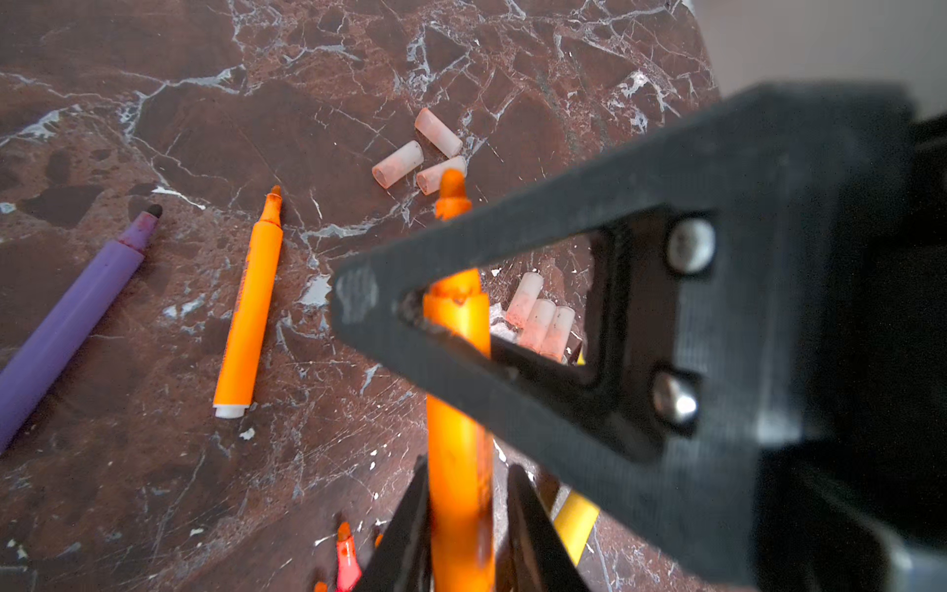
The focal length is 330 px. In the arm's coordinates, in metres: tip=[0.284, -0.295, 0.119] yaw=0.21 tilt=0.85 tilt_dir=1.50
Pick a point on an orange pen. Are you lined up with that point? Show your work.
Orange pen: at (456, 440)
Spot straight below the gripper: (469, 486)
Offset right in the image: about -0.011 m
Offset up in the image: about 0.012 m
Image right, in the arm's axes = (cos(yaw), sin(yaw)) = (cos(0.21), sin(0.21)) = (0.978, 0.208)
Image up, in the arm's axes = (-sin(yaw), cos(yaw)) = (-0.208, 0.978)
Move = offset right * image right + offset up * image up = -0.011 * (0.978, 0.208) + 0.012 * (-0.208, 0.978) = (-0.013, 0.009) m
Target = tip + move = (0.284, -0.295) + (-0.013, 0.009) = (0.271, -0.286) m
Length of the move = sqrt((-0.013)^2 + 0.009^2) = 0.016 m
Lined up (within 0.02 m)? 0.016 < 0.02, so yes
